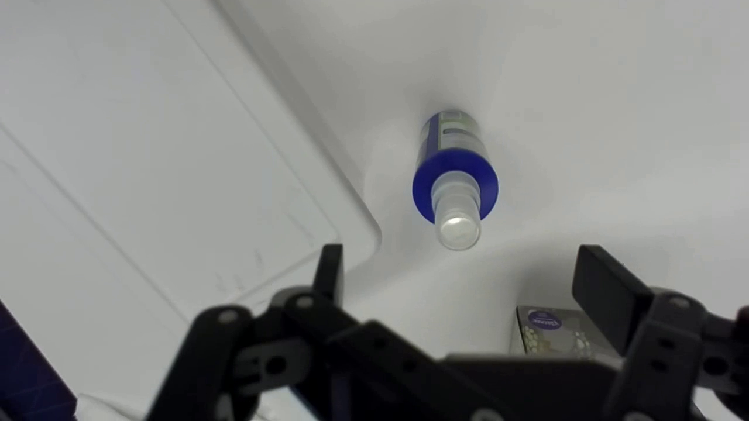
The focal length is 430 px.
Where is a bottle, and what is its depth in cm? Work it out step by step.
Pixel: (456, 183)
Endpoints: (413, 195), (491, 166)
Apparent size = √((491 − 413)² + (195 − 166)²) = 83 px
Actual size ≈ 4.9 cm
Depth = focal length × actual size / apparent size = 430 × 4.9 / 83 = 25.4 cm
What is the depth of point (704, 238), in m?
0.391
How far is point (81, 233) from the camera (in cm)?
32.2
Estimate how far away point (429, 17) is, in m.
0.346
